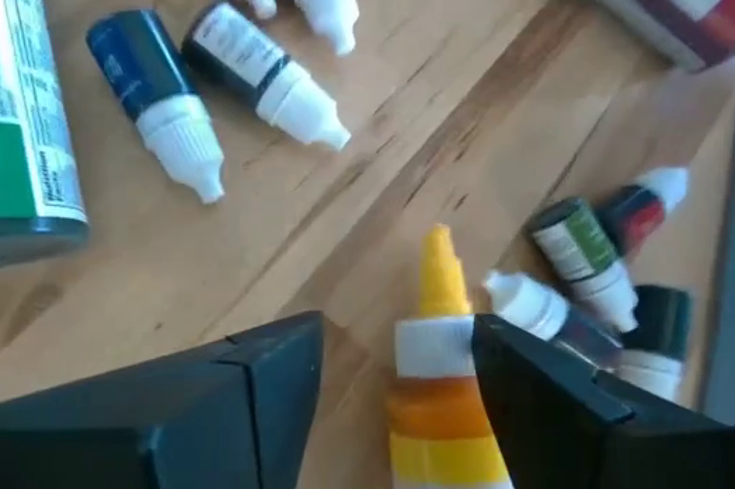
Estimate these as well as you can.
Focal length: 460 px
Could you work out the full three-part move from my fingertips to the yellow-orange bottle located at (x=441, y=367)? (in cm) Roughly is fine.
1 cm right, 1 cm down and 0 cm forward
